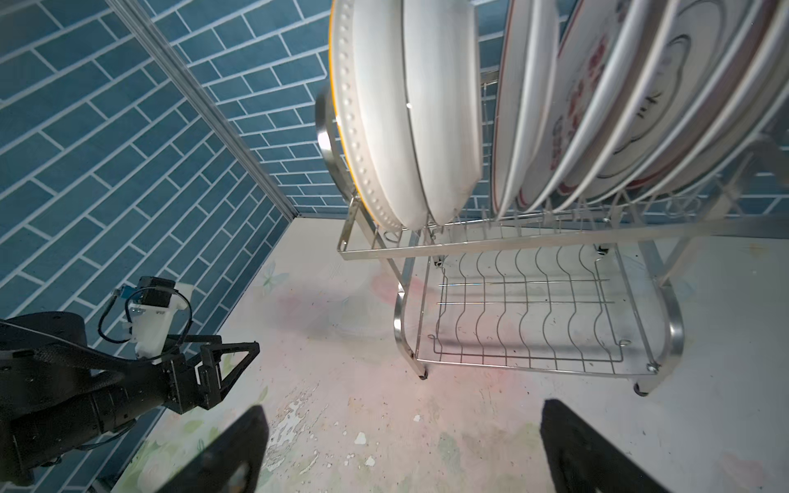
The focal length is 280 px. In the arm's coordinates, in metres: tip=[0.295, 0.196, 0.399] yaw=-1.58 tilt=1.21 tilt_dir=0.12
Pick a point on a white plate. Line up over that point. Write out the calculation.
White plate: at (439, 23)
Where the gripper would land: (490, 491)
Gap right in the image ≈ 0.041 m, ignoring height (the point only appears left of the landing spot because of the viewpoint)
Gap up in the image ≈ 0.197 m
Image right, in the arm's axes = (cos(yaw), sin(yaw)) = (cos(-1.58), sin(-1.58)) = (-0.009, -1.000)
Image up, in the arm's axes = (-sin(yaw), cos(yaw)) = (1.000, -0.009)
Move = gap right · image right + gap up · image up = 0.041 · (-0.009, -1.000) + 0.197 · (1.000, -0.009) = (0.197, -0.043) m
Target = tip + move = (0.295, 0.196) + (0.197, -0.043) = (0.492, 0.153) m
Length of the move = √(0.197² + (-0.043)²) = 0.202 m
Lined up before moving (within 0.02 m)? 0.202 ≥ 0.02, so no
